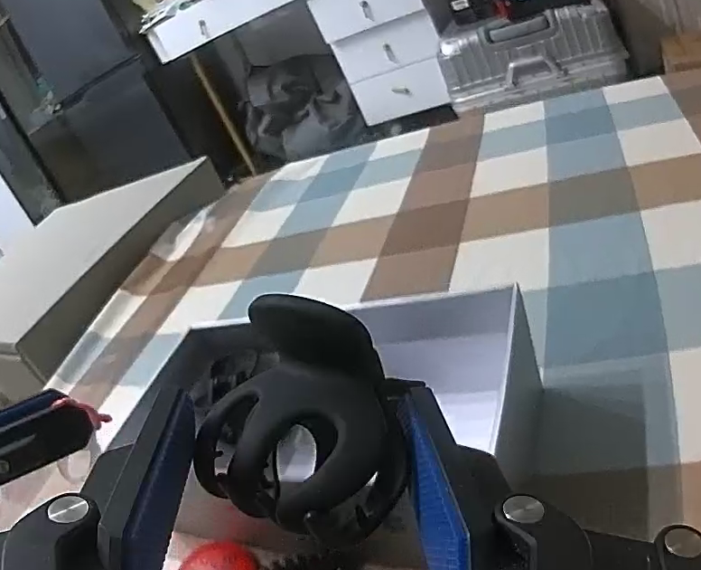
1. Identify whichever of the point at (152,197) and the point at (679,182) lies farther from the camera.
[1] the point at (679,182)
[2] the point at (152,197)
2
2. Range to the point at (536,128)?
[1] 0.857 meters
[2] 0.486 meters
2
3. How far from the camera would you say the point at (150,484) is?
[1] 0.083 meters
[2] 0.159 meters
1
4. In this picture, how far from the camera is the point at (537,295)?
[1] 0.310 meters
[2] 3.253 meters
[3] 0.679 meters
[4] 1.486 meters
1
